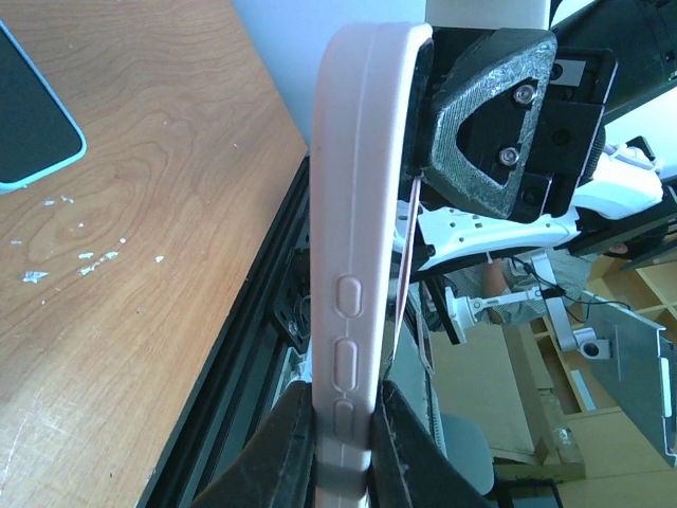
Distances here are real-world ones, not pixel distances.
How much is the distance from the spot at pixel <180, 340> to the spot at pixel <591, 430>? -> Roughly 368.3 centimeters.
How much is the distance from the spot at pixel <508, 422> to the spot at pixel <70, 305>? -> Roughly 364.4 centimeters.
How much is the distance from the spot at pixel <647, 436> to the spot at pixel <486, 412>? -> Roughly 301.0 centimeters.
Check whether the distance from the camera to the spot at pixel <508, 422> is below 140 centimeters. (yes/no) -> No.
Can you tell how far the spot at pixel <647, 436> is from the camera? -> Roughly 60.7 centimeters.
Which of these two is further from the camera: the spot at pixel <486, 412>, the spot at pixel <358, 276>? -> The spot at pixel <486, 412>.
